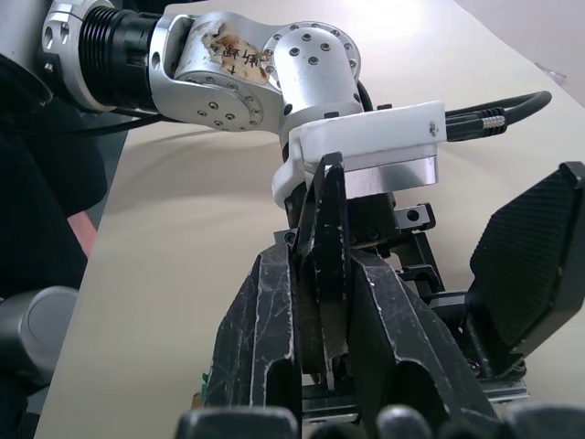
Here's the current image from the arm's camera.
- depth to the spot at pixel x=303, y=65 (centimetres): 18.6
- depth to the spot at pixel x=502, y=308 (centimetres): 10.2
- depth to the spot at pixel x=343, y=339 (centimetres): 8.8
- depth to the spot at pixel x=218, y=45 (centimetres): 19.8
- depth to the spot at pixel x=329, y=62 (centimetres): 18.6
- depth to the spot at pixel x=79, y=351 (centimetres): 18.3
